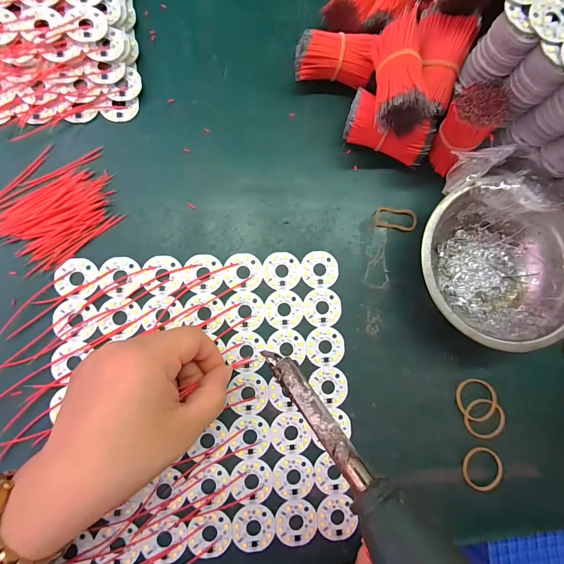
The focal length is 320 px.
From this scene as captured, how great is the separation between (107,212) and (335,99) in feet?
0.70

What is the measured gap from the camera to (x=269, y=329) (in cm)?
25.2

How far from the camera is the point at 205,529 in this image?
8.99 inches

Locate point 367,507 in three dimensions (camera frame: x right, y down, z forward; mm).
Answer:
(42, 111, 159)

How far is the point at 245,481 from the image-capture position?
0.23 m

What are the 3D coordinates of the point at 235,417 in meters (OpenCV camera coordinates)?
(-0.035, 0.101, 0.240)

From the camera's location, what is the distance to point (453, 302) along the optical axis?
0.882 ft

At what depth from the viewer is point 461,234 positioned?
0.28 m

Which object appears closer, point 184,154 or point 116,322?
point 116,322

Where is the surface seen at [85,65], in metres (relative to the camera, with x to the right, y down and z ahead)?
(-0.153, -0.168, 0.252)

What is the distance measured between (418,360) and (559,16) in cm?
24.6

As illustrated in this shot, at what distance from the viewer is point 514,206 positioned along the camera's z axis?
0.25m

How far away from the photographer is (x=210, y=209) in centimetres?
26.0

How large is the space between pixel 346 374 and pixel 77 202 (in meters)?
0.24

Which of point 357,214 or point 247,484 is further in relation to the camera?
point 357,214

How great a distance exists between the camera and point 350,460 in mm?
174

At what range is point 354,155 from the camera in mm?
280

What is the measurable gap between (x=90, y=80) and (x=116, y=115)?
31 mm

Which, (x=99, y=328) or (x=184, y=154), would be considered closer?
(x=99, y=328)

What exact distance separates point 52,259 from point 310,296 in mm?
196

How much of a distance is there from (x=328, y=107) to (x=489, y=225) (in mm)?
173
